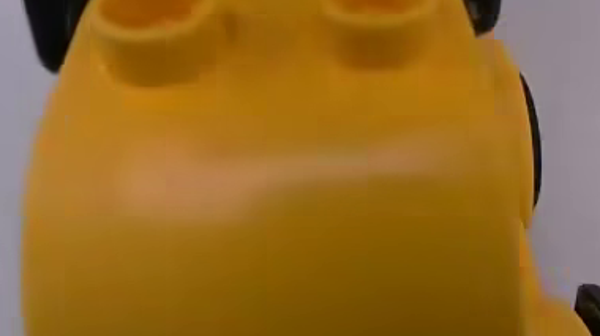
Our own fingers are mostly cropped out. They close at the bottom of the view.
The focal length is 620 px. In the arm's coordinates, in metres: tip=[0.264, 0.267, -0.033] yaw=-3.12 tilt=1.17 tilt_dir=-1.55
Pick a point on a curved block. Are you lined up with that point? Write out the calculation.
Curved block: at (275, 297)
Spot straight below the gripper: (374, 324)
Offset right in the image ≈ -0.006 m
Offset up in the image ≈ -0.018 m (as if seen from straight overhead; perspective puts the point's pixel above the landing spot)
Image right, in the arm's axes = (cos(yaw), sin(yaw)) = (cos(-3.12), sin(-3.12)) = (-1.000, -0.022)
Image up, in the arm's axes = (-sin(yaw), cos(yaw)) = (0.022, -1.000)
Move = offset right × image right + offset up × image up = -0.006 × (-1.000, -0.022) + (-0.018) × (0.022, -1.000) = (0.006, 0.018) m
Goal = tip + move = (0.264, 0.267) + (0.006, 0.018) = (0.270, 0.285) m
Distance to move = √(0.006² + 0.018²) = 0.019 m
Lined up (within 0.02 m)? 0.019 < 0.02, so yes
